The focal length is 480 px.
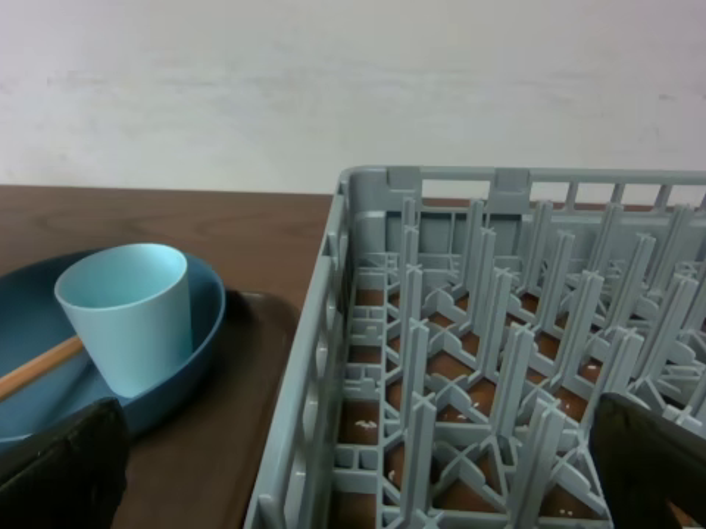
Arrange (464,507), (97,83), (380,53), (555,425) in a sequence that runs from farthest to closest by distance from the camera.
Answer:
(97,83), (380,53), (464,507), (555,425)

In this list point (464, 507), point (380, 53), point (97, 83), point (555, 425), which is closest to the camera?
point (555, 425)

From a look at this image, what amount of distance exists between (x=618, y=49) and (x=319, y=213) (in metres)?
0.370

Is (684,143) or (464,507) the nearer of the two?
(464,507)

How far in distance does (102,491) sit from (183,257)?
0.237 metres

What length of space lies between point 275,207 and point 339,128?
0.403 ft

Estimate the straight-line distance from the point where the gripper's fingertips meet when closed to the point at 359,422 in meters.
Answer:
0.218

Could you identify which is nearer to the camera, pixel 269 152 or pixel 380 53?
pixel 380 53

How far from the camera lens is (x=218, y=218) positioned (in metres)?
0.561

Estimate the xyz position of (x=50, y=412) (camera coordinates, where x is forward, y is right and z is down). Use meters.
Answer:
(0.308, -0.198, 0.097)

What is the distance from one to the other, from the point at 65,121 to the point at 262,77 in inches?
10.68

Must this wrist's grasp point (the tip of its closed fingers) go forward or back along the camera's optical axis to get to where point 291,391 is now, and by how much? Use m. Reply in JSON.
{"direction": "forward", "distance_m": 0.098}

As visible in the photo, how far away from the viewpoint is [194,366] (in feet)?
0.953

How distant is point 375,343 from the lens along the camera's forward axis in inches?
12.94

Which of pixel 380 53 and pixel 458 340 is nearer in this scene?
pixel 458 340

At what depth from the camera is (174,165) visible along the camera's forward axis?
0.621 meters

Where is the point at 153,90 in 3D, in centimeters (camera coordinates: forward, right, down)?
(57.3, -24.2, -21.2)

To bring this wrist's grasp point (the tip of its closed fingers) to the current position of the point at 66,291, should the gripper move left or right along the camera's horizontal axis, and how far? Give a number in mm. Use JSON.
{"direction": "left", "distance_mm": 170}

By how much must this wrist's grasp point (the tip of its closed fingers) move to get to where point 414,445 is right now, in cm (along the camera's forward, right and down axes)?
(11.0, 2.7, 4.3)

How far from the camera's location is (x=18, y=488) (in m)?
0.068

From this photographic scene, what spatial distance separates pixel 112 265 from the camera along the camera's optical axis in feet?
1.001

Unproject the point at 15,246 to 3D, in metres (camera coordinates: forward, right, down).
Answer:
(0.508, -0.365, -0.020)

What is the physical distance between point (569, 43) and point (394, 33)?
0.187 metres

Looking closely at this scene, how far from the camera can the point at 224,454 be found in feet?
0.926

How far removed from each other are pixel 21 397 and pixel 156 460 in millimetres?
115

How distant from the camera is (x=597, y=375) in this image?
0.311 meters

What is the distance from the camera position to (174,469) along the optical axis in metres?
0.274
